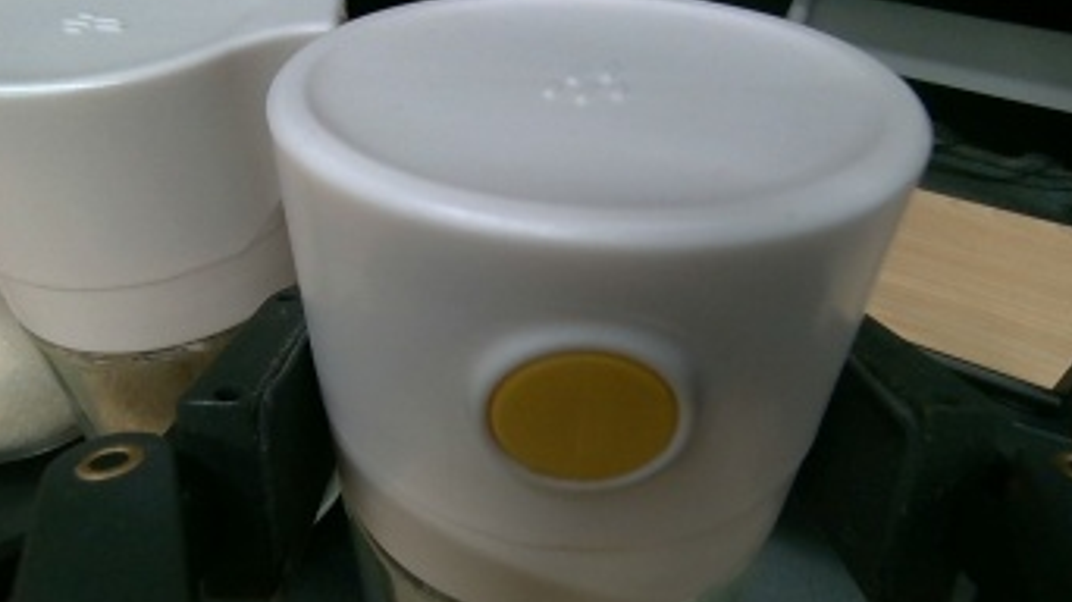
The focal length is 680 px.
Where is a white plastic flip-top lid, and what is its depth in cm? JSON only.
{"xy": [550, 79], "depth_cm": 5.6}
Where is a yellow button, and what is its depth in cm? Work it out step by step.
Position in the image: (581, 406)
Edge pixels: (490, 417), (678, 417)
Apparent size = 678 - 490 = 188 px
Real size: about 1.3 cm
Depth = focal length * real size / apparent size = 680 * 1.3 / 188 = 4.7 cm
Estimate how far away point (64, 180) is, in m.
0.10
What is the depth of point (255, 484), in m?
0.07
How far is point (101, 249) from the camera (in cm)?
10.3
